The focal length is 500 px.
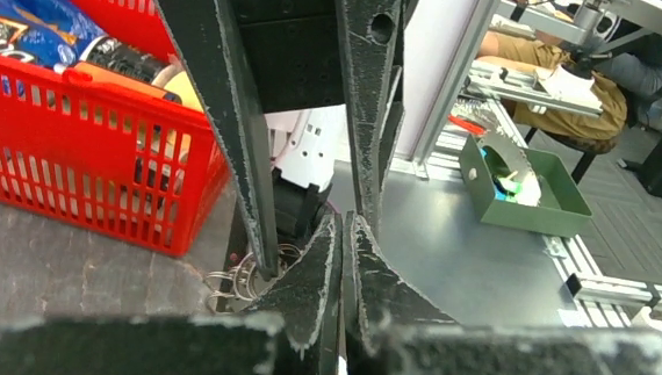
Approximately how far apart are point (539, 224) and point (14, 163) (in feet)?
2.576

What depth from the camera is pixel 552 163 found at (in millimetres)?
988

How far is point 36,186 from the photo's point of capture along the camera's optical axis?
60.4cm

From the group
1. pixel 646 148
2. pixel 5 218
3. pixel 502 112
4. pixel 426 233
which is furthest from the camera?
pixel 646 148

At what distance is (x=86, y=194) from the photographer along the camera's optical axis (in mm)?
596

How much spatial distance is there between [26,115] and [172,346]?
0.585 meters

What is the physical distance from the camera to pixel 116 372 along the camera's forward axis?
3.2 centimetres

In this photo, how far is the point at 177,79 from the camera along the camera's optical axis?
2.137 feet

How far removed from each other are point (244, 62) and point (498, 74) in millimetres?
1348

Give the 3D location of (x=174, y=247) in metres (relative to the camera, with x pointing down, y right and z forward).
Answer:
(0.074, -0.193, 0.632)

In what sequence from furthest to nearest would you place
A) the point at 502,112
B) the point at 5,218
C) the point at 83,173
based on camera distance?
the point at 502,112 → the point at 5,218 → the point at 83,173

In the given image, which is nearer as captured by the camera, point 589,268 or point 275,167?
point 275,167

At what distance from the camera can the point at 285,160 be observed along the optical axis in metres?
0.574

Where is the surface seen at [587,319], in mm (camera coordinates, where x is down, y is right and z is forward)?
(199, 386, 750)

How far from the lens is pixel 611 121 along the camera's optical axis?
4.897 feet

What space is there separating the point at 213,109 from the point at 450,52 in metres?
0.739

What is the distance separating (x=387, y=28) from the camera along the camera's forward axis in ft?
0.519

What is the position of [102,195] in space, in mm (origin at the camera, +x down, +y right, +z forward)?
(9, -265, 593)

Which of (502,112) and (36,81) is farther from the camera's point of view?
(502,112)

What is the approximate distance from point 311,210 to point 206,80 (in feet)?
1.398

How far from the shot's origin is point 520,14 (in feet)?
2.895

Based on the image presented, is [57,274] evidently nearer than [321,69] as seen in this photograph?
No

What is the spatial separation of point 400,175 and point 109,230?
49.5 centimetres
